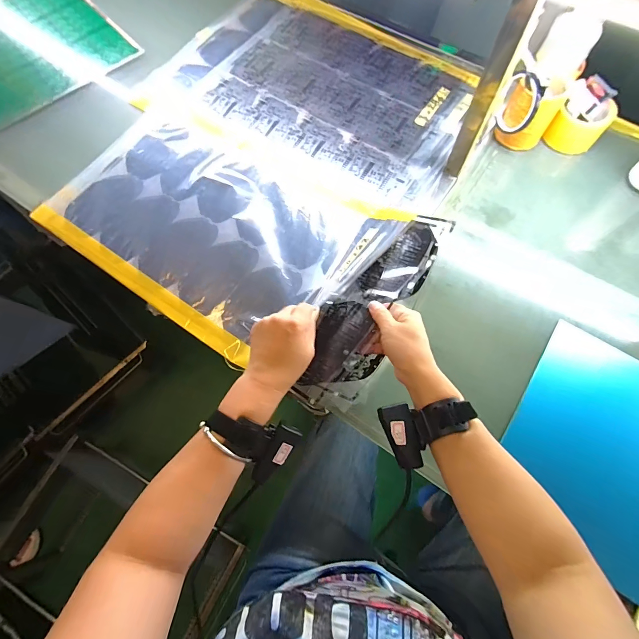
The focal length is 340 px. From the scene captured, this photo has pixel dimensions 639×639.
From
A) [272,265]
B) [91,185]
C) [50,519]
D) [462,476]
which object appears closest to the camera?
[462,476]

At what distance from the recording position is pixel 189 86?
722 millimetres

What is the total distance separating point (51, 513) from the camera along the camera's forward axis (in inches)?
41.29

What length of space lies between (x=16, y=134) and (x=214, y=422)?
75.2 cm

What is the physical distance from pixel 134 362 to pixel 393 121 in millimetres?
972

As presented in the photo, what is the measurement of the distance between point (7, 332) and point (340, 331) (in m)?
0.860

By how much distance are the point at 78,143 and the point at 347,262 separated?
2.041 feet

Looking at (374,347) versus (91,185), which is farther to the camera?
(91,185)

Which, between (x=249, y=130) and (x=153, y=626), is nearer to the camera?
(x=153, y=626)

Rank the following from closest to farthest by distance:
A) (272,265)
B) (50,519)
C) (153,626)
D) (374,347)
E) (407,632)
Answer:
(407,632) → (153,626) → (374,347) → (272,265) → (50,519)

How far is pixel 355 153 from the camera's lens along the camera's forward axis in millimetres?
626

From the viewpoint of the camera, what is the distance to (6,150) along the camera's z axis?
2.214ft

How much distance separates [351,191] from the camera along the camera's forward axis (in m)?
0.601

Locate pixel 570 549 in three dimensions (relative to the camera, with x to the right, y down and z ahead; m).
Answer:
(0.200, 0.183, 0.262)

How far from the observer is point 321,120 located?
0.662 m

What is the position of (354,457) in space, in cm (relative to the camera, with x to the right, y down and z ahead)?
(6.3, 24.7, 59.5)

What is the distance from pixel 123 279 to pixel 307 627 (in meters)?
0.526

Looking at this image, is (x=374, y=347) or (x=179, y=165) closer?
(x=374, y=347)

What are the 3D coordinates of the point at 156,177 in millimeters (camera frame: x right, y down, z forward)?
(-303, -263, 639)

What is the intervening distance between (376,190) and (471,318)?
10.78 inches

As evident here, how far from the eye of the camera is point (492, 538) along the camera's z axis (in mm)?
294

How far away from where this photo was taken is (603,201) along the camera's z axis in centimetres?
62.6

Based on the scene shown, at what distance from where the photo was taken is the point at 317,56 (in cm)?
72.6
